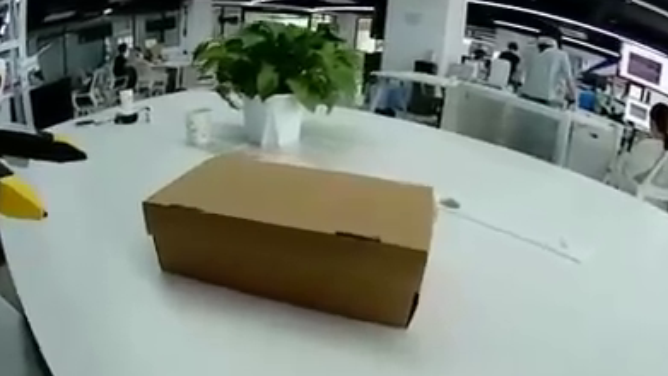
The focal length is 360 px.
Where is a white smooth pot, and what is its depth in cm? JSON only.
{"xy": [274, 122], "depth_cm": 79.0}
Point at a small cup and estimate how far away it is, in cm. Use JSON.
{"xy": [199, 122], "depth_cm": 80.6}
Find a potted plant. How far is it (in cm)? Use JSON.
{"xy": [277, 70], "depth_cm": 70.8}
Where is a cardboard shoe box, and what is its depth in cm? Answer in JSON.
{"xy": [315, 238], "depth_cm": 31.2}
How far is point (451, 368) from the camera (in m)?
0.30
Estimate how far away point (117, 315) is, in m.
0.32
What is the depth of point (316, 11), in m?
5.51
